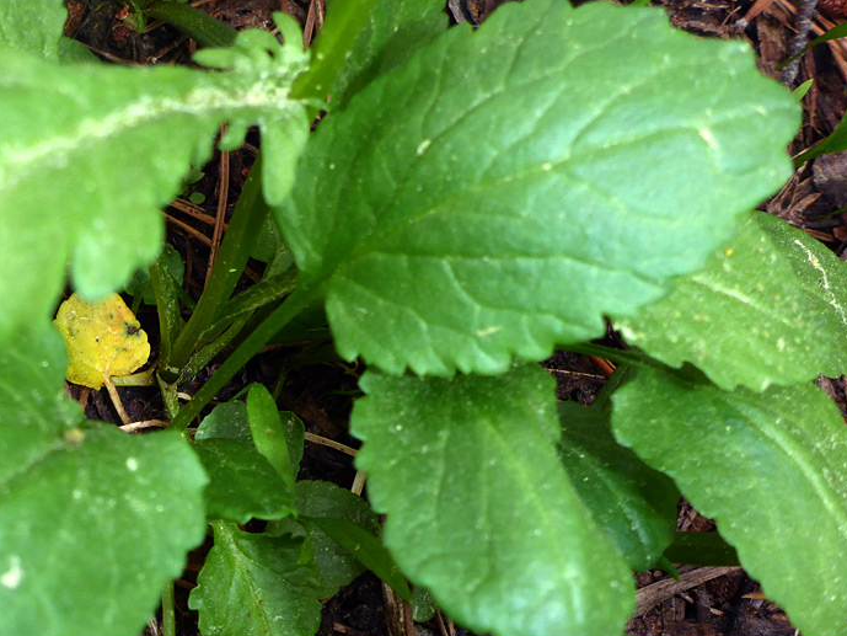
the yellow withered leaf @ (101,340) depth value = 21.3 cm
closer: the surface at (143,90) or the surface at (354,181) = the surface at (143,90)
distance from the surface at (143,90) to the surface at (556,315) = 6.0 cm
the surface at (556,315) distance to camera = 15.5 cm
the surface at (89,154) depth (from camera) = 13.6 cm
